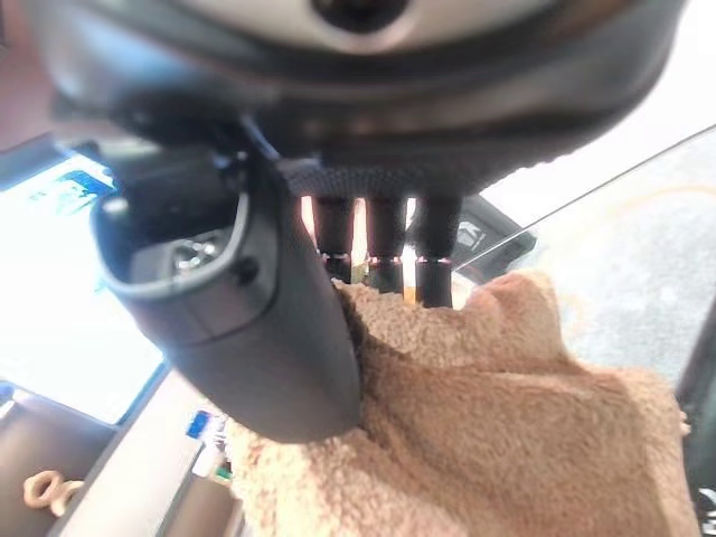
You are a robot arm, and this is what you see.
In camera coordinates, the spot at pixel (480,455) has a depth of eight centimetres.
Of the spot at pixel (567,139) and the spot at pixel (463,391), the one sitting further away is the spot at pixel (463,391).
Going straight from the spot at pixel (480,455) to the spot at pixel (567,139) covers seven centimetres.
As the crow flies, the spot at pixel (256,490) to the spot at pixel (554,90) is ten centimetres.
